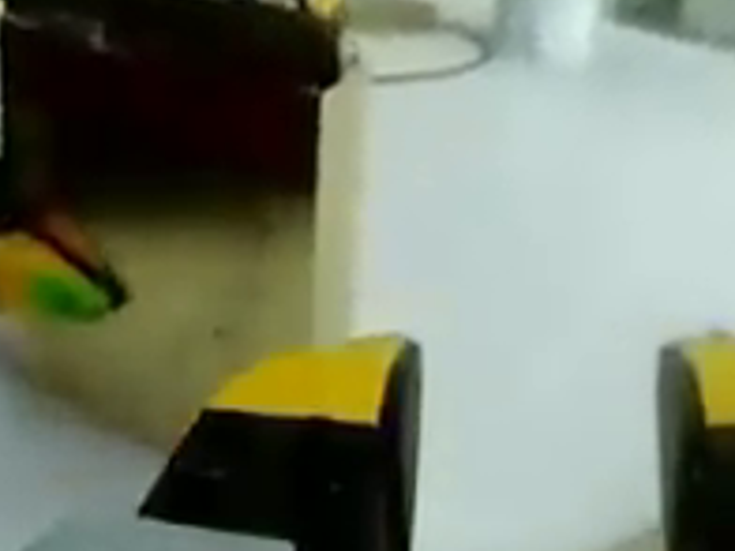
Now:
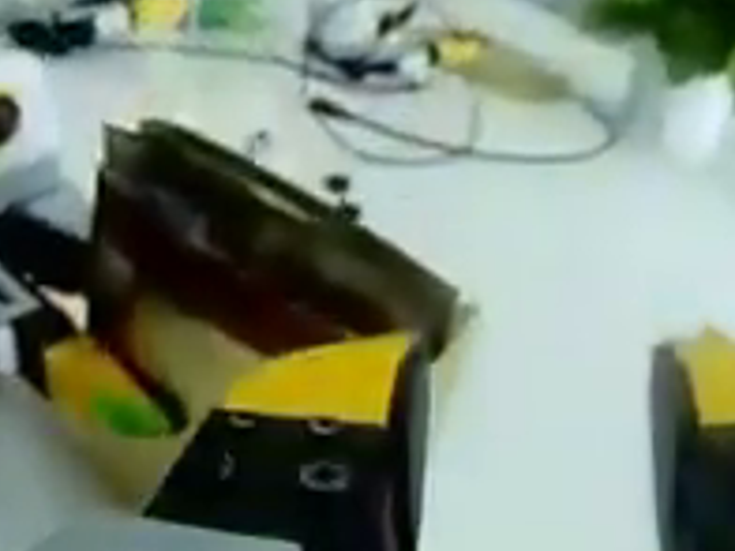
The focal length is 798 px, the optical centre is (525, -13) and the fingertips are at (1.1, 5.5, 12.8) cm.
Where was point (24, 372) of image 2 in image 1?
out of view
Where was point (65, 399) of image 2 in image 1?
[3, 295]
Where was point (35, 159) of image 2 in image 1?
out of view
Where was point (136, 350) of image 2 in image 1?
[69, 235]
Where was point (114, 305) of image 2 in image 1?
[39, 203]
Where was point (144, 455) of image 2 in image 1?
[91, 344]
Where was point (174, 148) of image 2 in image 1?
out of view
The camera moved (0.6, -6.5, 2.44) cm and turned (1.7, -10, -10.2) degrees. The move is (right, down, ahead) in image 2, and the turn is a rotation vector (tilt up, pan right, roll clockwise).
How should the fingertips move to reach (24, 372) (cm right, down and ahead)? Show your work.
Same point in image 1: out of view, so can't triangulate
Depth ~ 21.7 cm
Right of the camera ~ -17.8 cm
Down from the camera ~ 13.7 cm
Offset = (right, down, depth) - fingertips = (-17.8, 13.7, 21.7) - (1.1, 5.5, 12.8) = (-18.9, 8.2, 8.9) cm
Between the fingers? no
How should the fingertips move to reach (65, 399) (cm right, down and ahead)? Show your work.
Same point in image 1: (3, 295)
Lens distortion: too large to triangulate
Depth ~ 20.8 cm
Right of the camera ~ -15.4 cm
Down from the camera ~ 13.9 cm
Offset = (right, down, depth) - fingertips = (-15.4, 13.9, 20.8) - (1.1, 5.5, 12.8) = (-16.5, 8.4, 8.0) cm
Between the fingers? no
